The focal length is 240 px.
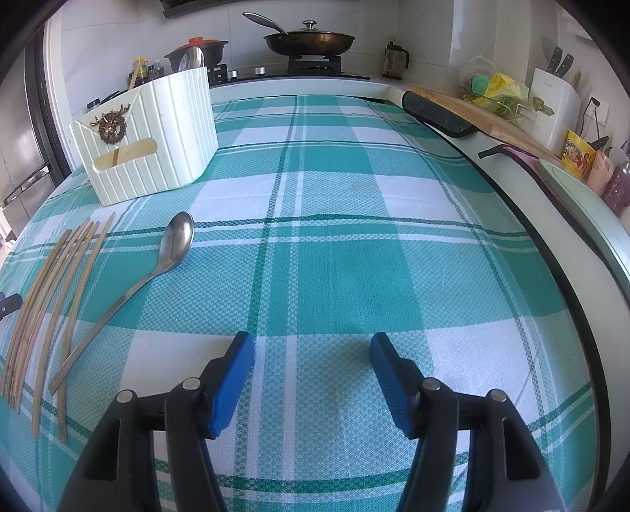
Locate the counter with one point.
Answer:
[567, 243]

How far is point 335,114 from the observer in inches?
15.55

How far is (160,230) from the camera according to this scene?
0.595ft

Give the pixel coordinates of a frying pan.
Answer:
(309, 39)

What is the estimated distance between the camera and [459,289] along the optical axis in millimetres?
143

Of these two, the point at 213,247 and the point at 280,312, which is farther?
the point at 213,247

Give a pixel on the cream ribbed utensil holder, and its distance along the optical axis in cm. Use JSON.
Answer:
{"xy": [157, 138], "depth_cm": 17.3}

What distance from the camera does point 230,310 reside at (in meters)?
0.135

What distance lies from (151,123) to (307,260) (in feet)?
0.656

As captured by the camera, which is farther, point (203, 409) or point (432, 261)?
point (432, 261)

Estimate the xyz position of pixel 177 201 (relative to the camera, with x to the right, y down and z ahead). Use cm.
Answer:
(-13.3, -7.1, 20.9)

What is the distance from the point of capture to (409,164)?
25.7cm

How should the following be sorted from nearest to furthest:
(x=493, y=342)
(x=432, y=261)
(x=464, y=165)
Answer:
(x=493, y=342), (x=432, y=261), (x=464, y=165)

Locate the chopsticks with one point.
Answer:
(51,291)

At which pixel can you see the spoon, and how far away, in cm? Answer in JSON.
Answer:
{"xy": [176, 243], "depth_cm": 14.6}

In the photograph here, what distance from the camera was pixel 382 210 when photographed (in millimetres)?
196

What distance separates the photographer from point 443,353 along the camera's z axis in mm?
116

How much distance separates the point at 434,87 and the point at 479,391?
904 millimetres

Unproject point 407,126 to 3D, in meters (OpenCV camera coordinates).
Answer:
(0.186, -0.282, 0.378)

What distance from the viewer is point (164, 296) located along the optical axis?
140mm

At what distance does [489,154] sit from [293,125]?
29.6 centimetres

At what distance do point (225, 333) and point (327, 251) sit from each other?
0.280 feet
